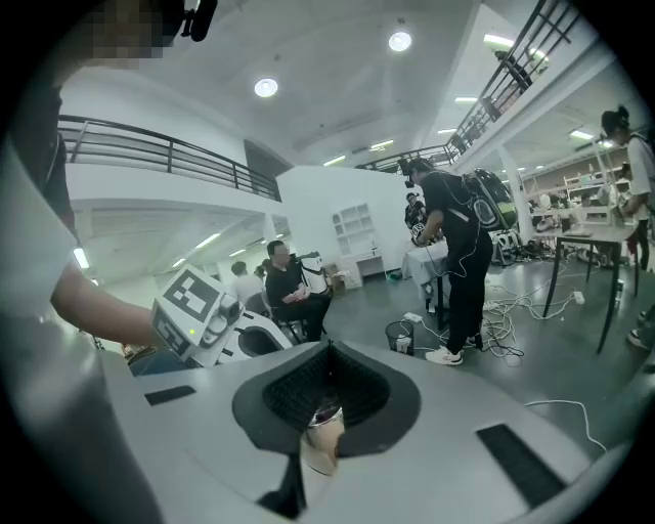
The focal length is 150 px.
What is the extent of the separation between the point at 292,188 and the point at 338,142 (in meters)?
3.922

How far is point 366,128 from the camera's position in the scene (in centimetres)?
543.9

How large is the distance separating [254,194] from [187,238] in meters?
2.471

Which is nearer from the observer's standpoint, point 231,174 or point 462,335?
point 462,335

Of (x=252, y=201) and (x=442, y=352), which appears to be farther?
(x=252, y=201)

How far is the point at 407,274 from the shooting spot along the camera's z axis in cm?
185.9

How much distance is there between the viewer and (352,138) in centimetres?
595.4

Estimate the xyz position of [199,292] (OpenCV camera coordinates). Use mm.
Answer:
(-173, 39, 168)

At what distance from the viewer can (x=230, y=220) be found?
3.793m

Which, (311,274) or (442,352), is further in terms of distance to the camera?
(311,274)

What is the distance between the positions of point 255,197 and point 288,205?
115.0cm

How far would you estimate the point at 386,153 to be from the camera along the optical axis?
7.071 metres

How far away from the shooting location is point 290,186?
4.386 meters

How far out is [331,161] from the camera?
7152 millimetres

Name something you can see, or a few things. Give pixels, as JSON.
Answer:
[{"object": "kettle", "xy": [325, 421]}]

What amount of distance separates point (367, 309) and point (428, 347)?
4.433 feet

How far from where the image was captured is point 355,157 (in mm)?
7206

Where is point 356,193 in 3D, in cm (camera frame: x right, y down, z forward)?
(73.6, -186.8, 393.9)
